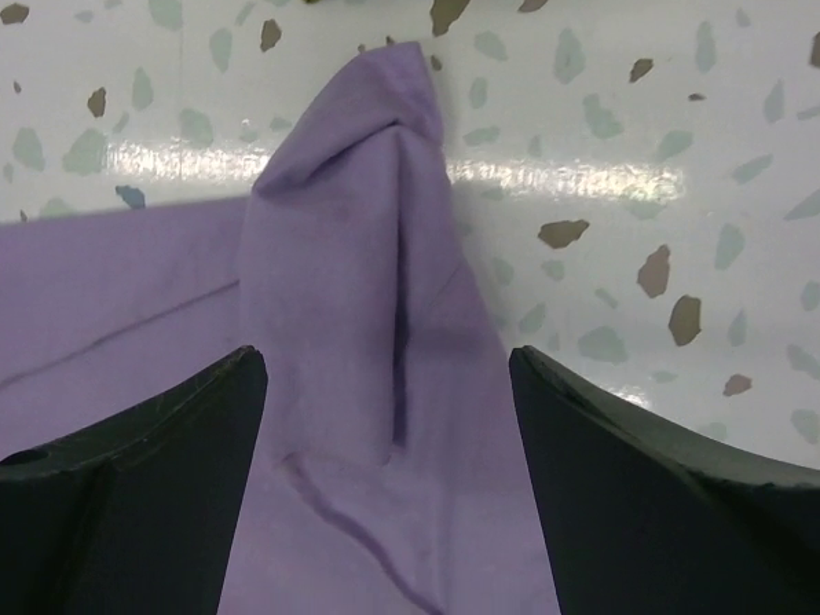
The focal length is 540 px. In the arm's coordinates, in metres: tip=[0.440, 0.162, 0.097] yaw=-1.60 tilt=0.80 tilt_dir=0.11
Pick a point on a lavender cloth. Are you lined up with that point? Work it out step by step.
Lavender cloth: pixel (390, 505)
Where the gripper would land, going straight down: (412, 321)
Gap right in the image ≈ -0.012 m
Gap up in the image ≈ -0.085 m
Image right, in the arm's axes = (cos(yaw), sin(yaw)) = (cos(-1.60), sin(-1.60)) = (-0.029, -1.000)
Image up, in the arm's axes = (-sin(yaw), cos(yaw)) = (1.000, -0.029)
Move = gap right · image right + gap up · image up = -0.012 · (-0.029, -1.000) + (-0.085) · (1.000, -0.029) = (-0.085, 0.014) m
Target = tip + move = (0.440, 0.162) + (-0.085, 0.014) = (0.355, 0.176) m
Length of the move = √((-0.085)² + 0.014²) = 0.086 m
Lined up (within 0.02 m)? 0.086 ≥ 0.02, so no
